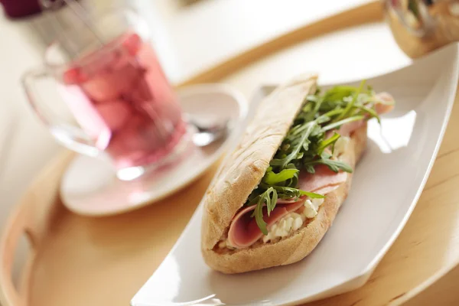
(1) How far is the crusty baguette seen at 252,157 from the sandwich seen at 287,174? Report lengths in centimeters.
Solution: 2.4
(2) I'm curious how wide the glass cup is. Report lengths in centimeters.
Solution: 10.2
(3) The sliced ham seen at 306,183 from the metal spoon seen at 209,131, distance? Report lengths in centimeters.
Solution: 16.9
(4) Teleop here, how wide is the sandwich seen at 287,174 so I can set the jaws? Report lengths in centimeters.
Solution: 7.3
(5) Actual length of the white saucer, please. Report lengths in centimeters.
Solution: 16.7
(6) Tell me the distance between the camera and the sliced ham seen at 306,183. Report lengths in centimeters.
Solution: 44.1
(7) Distance of the white saucer from the lens? Report lengths in centimeters.
Solution: 55.2
